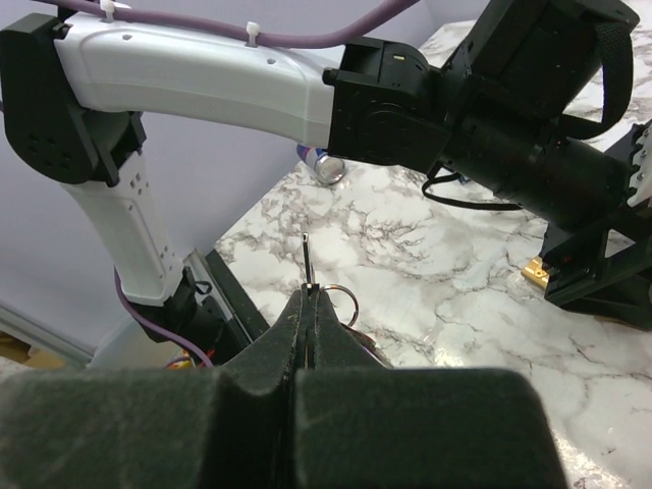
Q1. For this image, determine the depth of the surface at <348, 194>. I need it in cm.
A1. 65.6

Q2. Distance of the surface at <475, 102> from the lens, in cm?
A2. 24.0

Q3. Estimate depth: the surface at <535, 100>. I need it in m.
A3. 0.225

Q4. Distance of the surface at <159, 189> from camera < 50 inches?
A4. Yep

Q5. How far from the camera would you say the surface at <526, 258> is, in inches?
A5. 15.7

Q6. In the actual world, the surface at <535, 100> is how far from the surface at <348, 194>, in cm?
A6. 43.9

